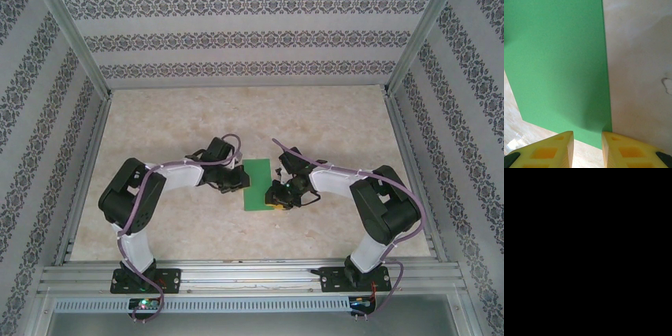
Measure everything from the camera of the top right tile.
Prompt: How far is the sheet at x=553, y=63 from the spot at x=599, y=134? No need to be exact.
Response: 56 mm

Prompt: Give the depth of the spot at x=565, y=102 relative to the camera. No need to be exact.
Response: 97 mm

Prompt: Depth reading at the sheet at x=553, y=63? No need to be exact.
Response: 86 mm

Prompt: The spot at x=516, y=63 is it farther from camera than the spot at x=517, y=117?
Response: no

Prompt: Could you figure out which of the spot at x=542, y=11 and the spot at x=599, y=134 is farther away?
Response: the spot at x=599, y=134

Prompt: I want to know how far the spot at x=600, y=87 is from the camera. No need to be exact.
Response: 75 mm

